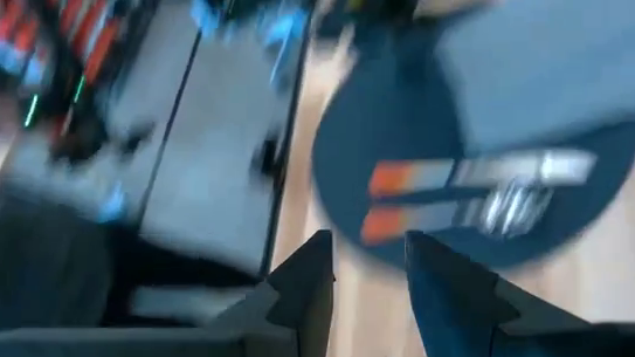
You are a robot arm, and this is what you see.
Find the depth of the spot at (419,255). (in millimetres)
about 90 mm
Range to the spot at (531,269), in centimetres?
about 33.1 cm
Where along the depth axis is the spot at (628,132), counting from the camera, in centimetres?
about 32.5 cm
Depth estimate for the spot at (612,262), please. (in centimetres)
about 29.8 cm
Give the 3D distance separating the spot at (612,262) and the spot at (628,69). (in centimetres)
about 18.7 cm
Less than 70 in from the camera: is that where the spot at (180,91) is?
no
